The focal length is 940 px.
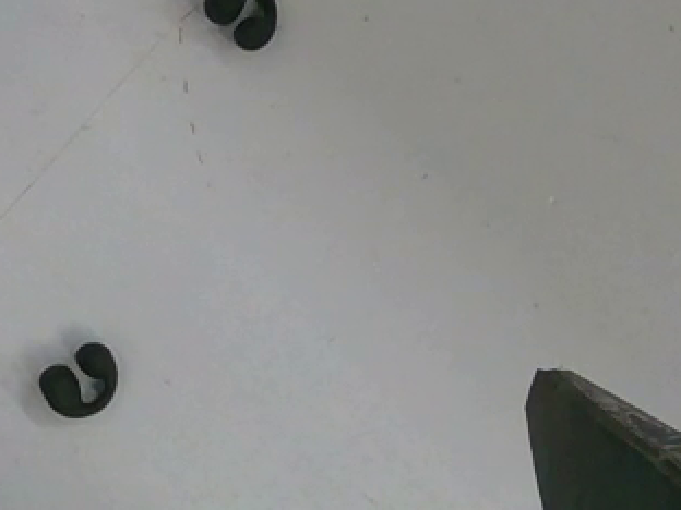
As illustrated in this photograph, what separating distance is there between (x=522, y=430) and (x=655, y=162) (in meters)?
0.10

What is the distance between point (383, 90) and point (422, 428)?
119 millimetres

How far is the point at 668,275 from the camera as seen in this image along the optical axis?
0.33 metres

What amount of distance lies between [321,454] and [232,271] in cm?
7.0

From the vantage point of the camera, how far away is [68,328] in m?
0.33

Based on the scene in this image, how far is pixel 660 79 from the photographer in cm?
33.6

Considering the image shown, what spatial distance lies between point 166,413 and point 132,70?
0.406 ft

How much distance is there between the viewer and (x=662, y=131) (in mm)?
334

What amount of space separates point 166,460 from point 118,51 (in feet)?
0.49

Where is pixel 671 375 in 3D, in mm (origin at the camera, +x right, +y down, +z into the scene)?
(110, 41, 323)

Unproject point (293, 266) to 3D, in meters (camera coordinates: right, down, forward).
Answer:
(-0.017, 0.004, 0.328)

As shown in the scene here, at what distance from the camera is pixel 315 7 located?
0.34 meters

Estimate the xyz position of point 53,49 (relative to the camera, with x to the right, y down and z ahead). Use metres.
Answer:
(-0.105, -0.076, 0.338)

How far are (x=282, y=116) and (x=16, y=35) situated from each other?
104 mm

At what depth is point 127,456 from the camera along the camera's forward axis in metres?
0.32

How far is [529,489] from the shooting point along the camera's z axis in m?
0.32

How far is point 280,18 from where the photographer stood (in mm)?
339

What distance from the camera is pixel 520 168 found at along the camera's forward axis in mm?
332
